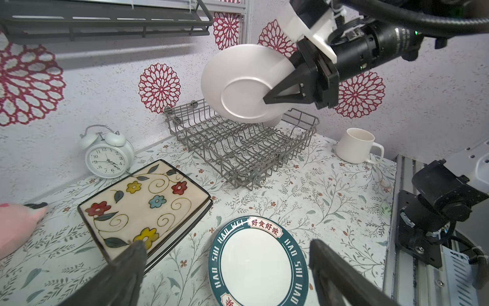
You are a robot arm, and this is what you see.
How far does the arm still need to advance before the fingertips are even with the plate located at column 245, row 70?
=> around 23.1 cm
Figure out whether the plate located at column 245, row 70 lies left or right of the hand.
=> right
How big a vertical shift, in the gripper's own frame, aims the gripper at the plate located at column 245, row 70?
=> 7.4 cm up
